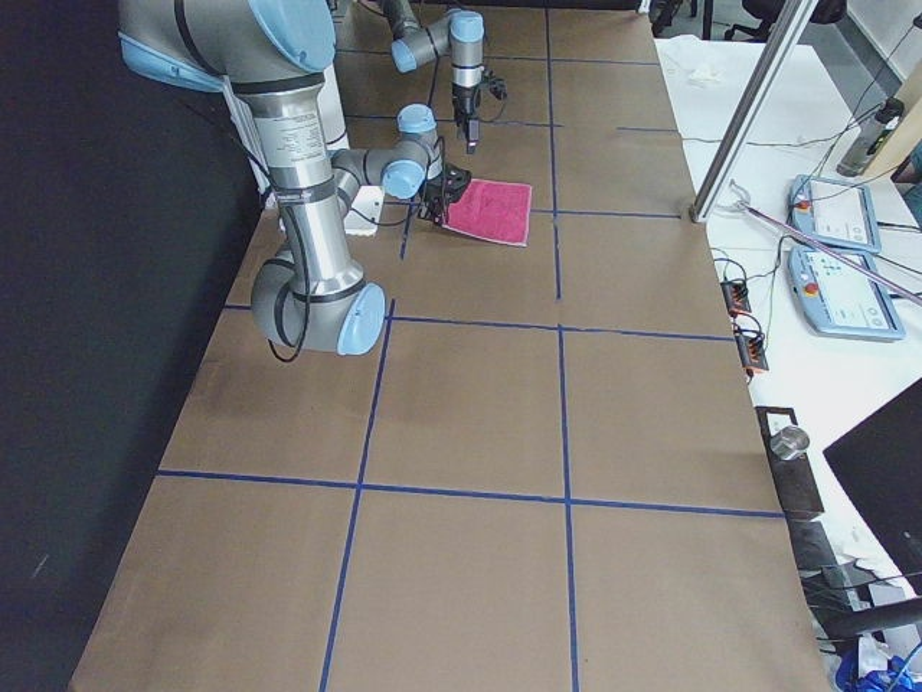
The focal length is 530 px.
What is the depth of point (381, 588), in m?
0.918
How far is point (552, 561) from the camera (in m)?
0.944
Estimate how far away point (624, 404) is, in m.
1.127
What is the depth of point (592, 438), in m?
1.079
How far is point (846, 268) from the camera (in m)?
1.449
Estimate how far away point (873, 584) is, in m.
0.995
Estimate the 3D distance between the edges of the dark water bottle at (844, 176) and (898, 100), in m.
0.247
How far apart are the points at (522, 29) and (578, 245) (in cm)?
117.0
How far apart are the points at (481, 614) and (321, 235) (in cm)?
67.0
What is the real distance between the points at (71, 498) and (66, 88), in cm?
68.1
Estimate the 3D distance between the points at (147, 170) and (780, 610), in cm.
141.1
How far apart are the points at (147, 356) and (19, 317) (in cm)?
36.2
